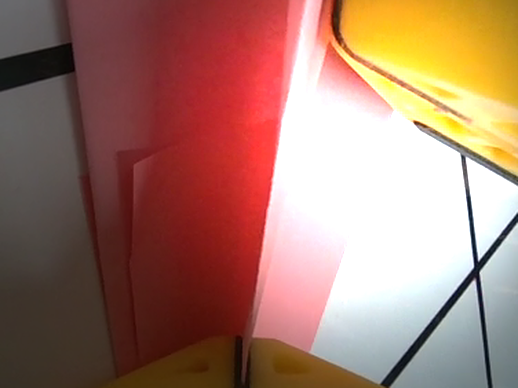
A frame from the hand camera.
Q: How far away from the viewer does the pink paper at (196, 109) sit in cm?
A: 9.1 centimeters.
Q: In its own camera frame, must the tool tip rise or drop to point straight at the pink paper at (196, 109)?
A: Up.
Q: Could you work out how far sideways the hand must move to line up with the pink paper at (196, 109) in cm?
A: 0.8 centimeters left.
